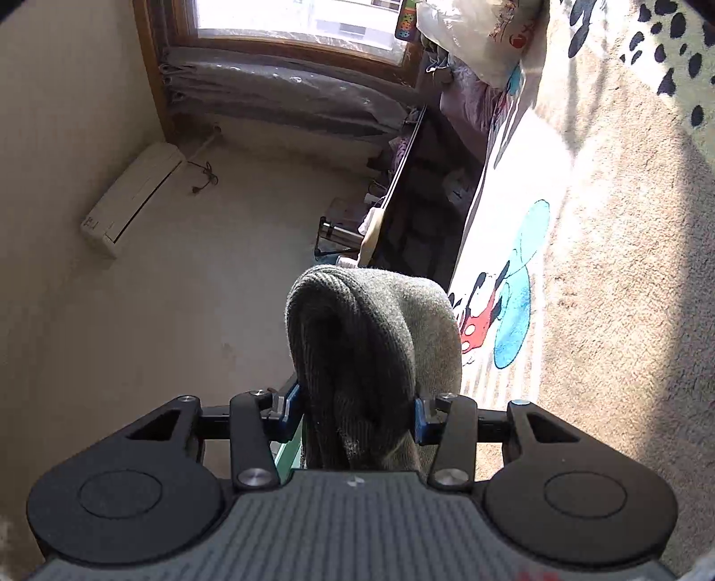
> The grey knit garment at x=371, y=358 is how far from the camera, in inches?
4 inches
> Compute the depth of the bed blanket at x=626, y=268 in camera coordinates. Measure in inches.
6 inches
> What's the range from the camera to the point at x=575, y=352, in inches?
7 inches
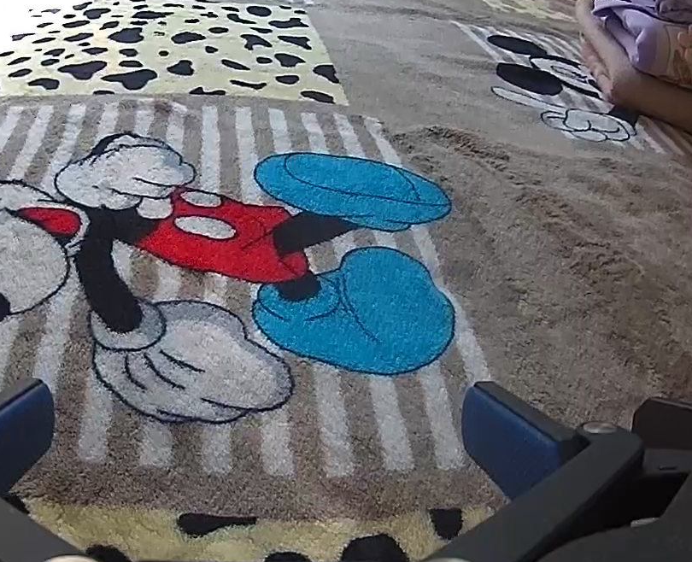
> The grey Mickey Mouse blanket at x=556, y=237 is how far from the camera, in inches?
14 inches
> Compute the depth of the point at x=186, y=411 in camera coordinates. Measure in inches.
9 inches
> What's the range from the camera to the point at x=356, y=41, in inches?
22 inches
